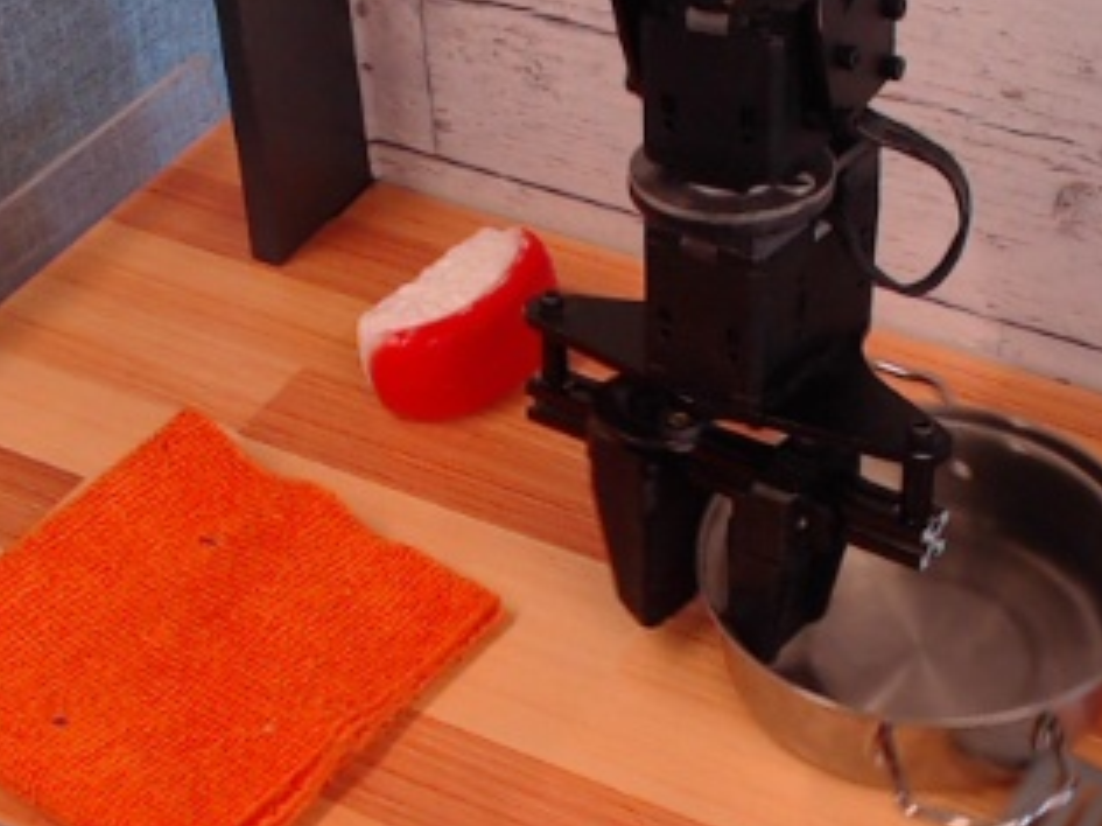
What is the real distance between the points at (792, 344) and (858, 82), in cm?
5.4
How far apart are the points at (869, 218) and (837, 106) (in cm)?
4.5
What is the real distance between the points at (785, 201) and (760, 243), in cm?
1.0
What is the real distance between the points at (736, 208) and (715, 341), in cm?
3.4
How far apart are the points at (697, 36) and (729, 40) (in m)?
0.006
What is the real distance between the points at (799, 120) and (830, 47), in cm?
2.0
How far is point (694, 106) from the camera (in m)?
0.395
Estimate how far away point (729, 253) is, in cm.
40.8
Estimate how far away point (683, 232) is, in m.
0.413
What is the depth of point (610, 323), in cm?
45.4
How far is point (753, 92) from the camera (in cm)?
38.8
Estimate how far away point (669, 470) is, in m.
0.459
